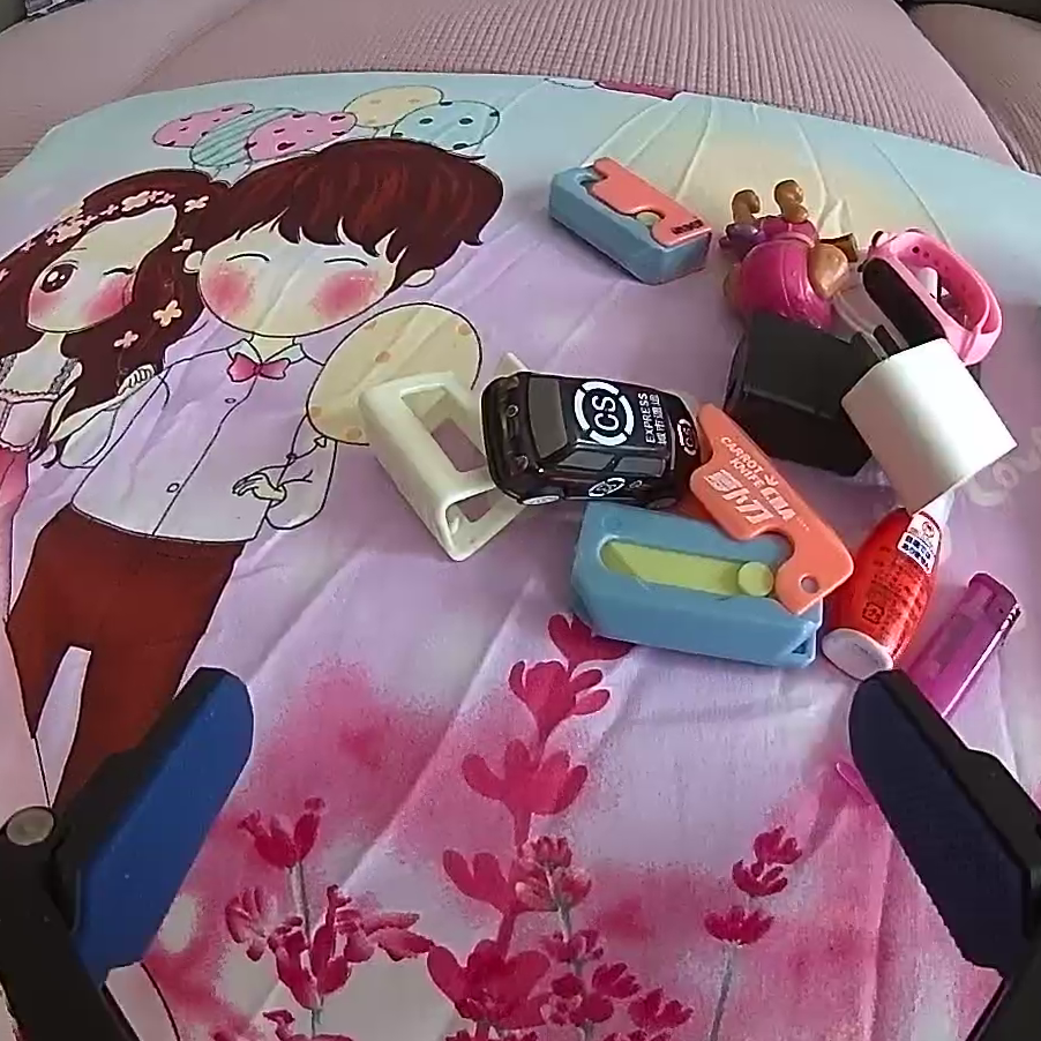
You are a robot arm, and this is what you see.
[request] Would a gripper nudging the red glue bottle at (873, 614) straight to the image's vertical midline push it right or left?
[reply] left
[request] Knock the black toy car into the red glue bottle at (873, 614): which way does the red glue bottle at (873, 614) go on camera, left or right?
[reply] right
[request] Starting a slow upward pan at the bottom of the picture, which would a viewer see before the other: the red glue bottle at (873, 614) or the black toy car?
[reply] the red glue bottle
